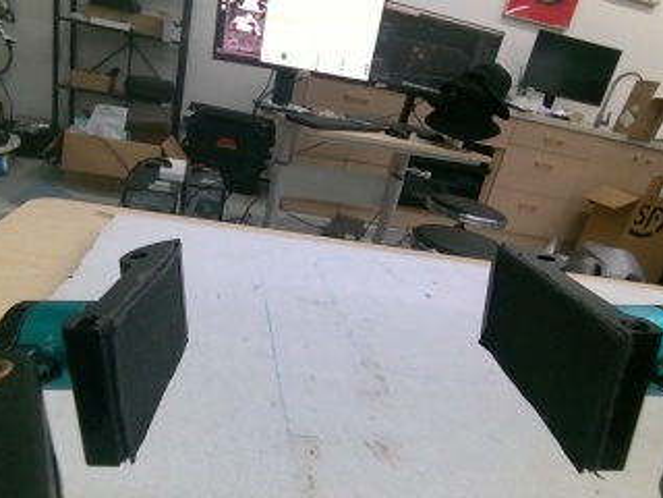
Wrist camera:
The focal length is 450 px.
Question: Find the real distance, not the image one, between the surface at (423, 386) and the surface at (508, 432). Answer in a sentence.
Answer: The segment joining the surface at (423, 386) and the surface at (508, 432) has a length of 4.9 cm.

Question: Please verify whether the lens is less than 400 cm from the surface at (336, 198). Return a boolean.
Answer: True

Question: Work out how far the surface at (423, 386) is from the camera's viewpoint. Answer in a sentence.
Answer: In this image, the depth of the surface at (423, 386) is roughly 26.9 cm.

